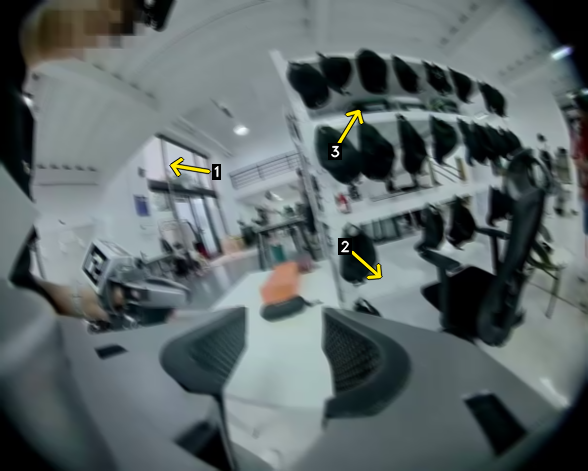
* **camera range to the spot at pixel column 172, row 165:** 3.3 metres.
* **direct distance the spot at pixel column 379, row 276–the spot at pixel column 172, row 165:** 5.3 metres.
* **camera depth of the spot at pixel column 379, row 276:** 0.7 metres.
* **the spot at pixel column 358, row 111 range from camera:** 0.7 metres.
